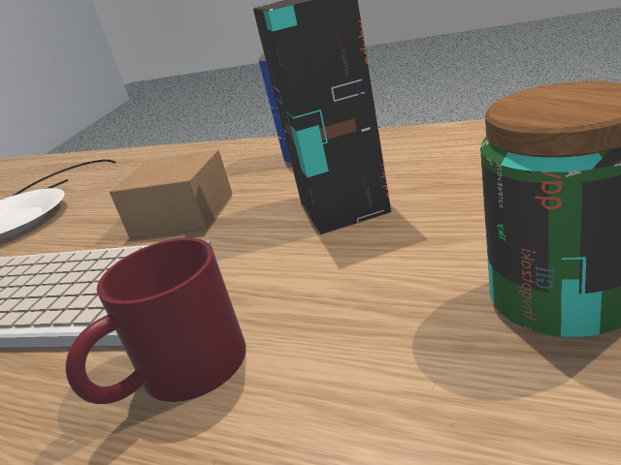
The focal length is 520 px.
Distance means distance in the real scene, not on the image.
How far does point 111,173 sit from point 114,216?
0.619 feet

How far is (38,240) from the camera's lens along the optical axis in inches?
23.75

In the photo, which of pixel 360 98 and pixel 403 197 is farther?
pixel 403 197

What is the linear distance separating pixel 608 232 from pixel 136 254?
0.274 m

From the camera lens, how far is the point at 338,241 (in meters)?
0.448

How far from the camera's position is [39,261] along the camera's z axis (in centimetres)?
50.7

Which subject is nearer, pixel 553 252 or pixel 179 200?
pixel 553 252

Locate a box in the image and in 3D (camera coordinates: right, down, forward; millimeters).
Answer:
(326, 108), at (13, -101, 419)

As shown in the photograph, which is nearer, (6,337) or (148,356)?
(148,356)

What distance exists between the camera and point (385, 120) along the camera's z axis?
2748 millimetres

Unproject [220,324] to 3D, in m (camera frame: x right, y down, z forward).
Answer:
(-0.054, 0.056, 0.313)

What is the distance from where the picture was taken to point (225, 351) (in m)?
0.318

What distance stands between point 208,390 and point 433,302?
0.514 ft

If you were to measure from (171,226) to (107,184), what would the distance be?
0.852ft

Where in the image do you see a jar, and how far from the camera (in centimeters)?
[555,207], 25.2 centimeters

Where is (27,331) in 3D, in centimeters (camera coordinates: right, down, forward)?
(-21.9, 7.7, 40.0)

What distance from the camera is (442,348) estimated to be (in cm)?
30.7

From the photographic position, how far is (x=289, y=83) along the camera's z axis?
0.404m

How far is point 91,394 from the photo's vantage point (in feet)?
0.941
